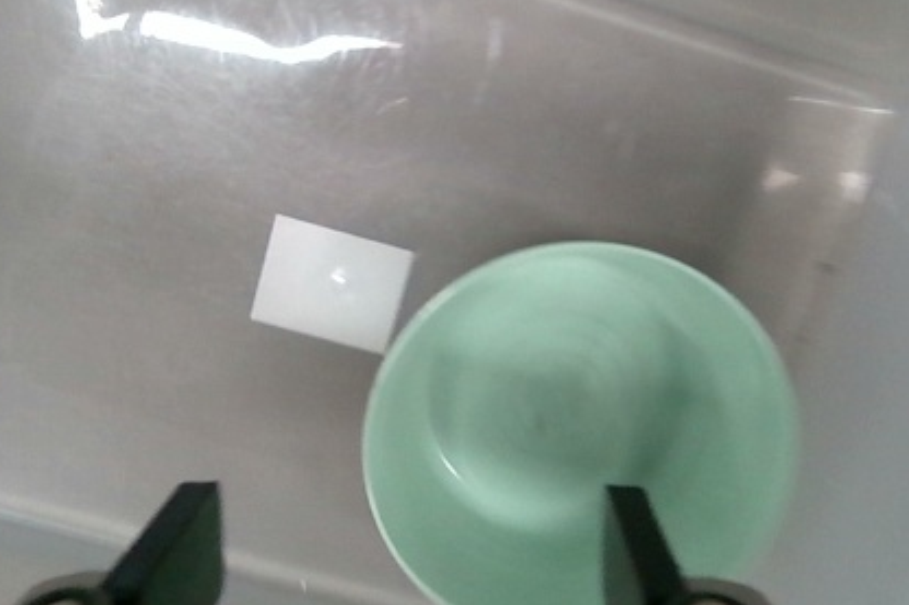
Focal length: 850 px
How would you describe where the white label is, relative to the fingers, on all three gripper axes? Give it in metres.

Left: 0.032 m / up: 0.037 m / forward: 0.110 m.

